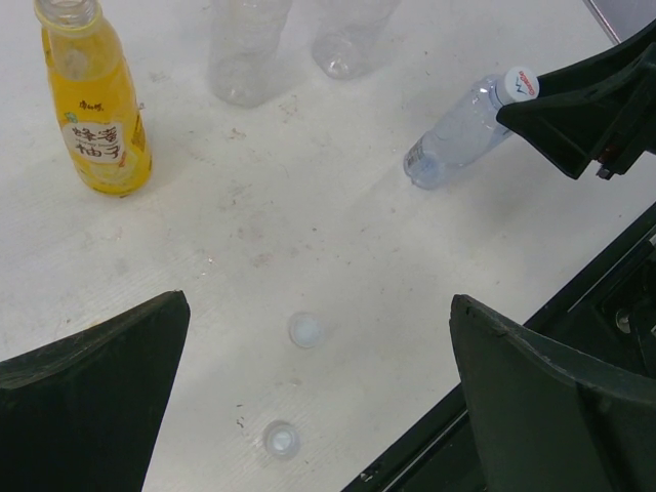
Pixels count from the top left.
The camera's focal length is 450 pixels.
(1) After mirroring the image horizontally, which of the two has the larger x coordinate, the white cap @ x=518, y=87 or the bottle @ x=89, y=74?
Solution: The bottle
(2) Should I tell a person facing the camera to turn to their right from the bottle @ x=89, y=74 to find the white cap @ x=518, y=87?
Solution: No
